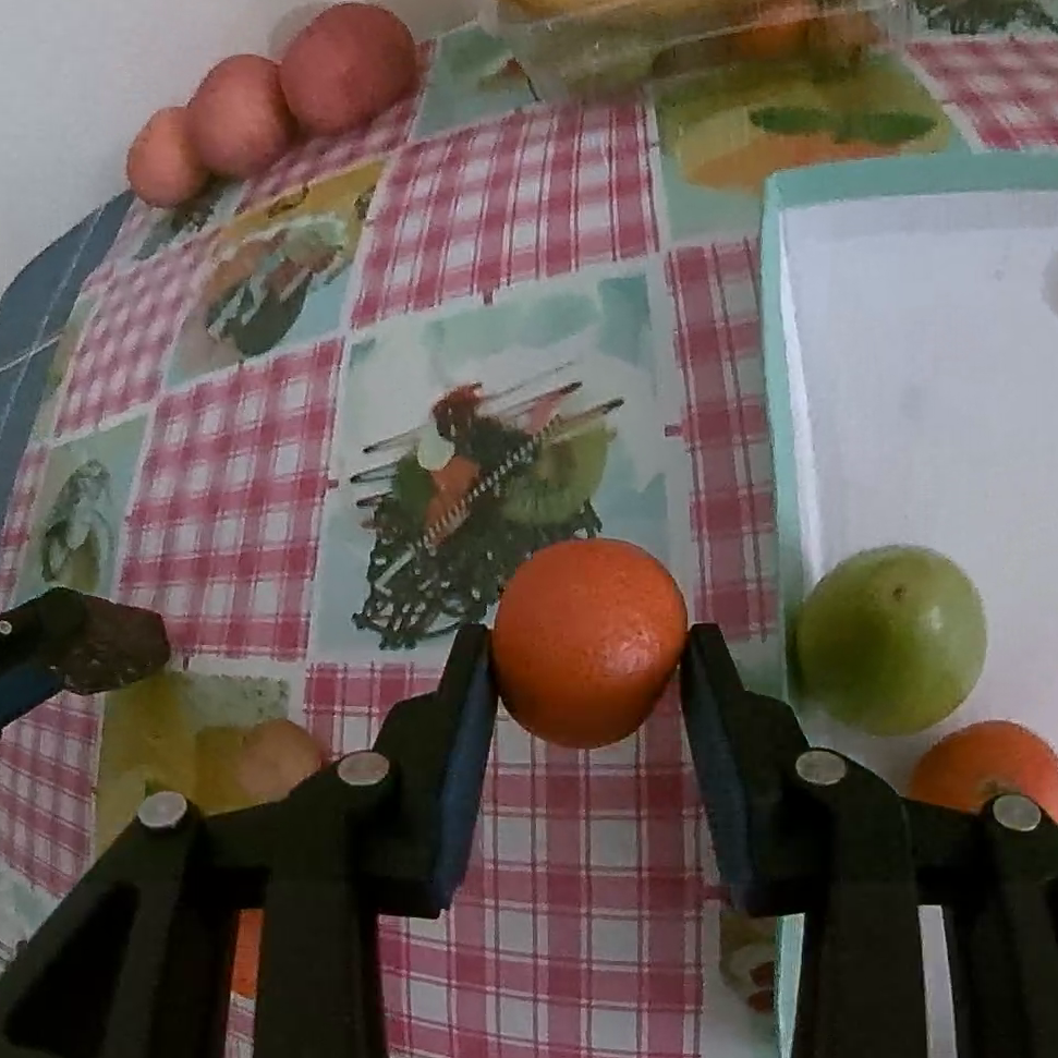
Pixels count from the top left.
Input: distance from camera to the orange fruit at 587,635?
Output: 103 mm
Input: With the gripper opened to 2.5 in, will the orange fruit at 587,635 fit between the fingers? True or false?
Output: True
